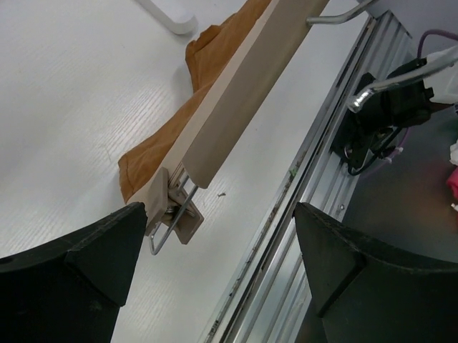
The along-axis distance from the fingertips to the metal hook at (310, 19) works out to 5 cm.
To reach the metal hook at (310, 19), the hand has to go right.
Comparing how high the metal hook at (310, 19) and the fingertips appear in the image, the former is higher.
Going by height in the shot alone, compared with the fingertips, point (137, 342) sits lower.
